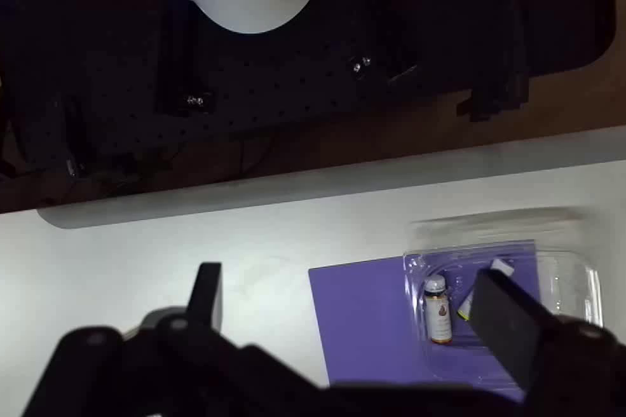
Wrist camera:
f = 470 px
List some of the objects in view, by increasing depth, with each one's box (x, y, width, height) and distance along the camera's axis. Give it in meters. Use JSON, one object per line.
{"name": "clear plastic container", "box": [404, 208, 198, 183], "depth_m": 0.532}
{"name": "white bottle", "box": [425, 275, 27, 69], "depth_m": 0.561}
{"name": "purple mat", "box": [310, 254, 229, 144], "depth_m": 0.597}

